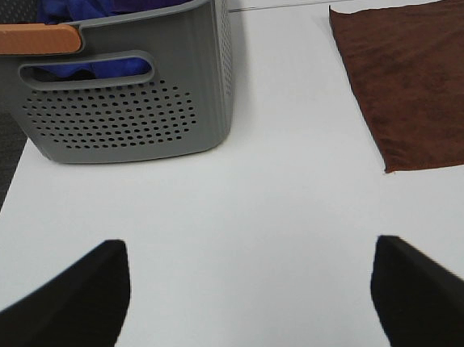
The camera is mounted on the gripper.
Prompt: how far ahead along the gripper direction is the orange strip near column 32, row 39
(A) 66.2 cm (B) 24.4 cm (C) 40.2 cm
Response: B

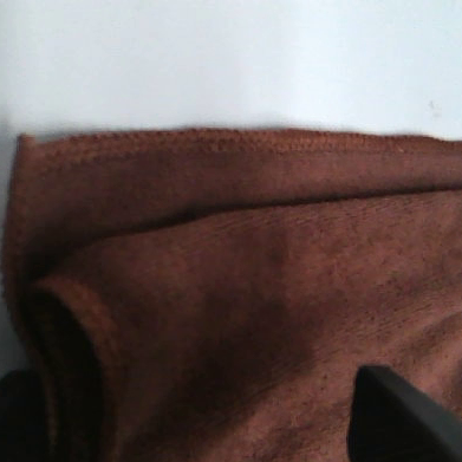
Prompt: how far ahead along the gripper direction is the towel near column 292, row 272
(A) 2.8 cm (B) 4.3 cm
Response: B

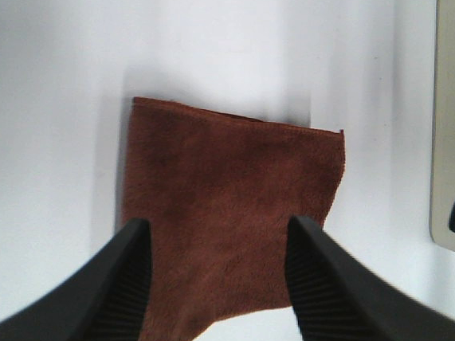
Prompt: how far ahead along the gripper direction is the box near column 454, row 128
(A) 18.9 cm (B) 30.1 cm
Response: B

